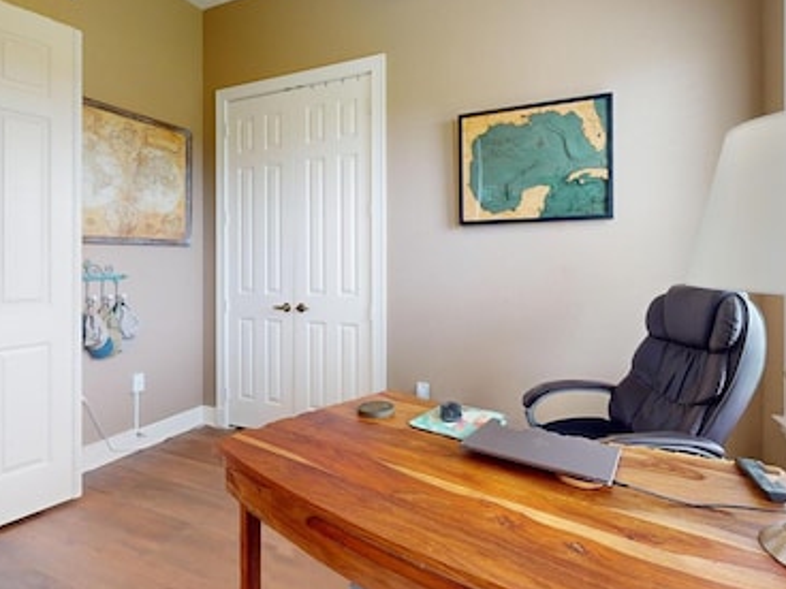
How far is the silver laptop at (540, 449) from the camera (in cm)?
104.1
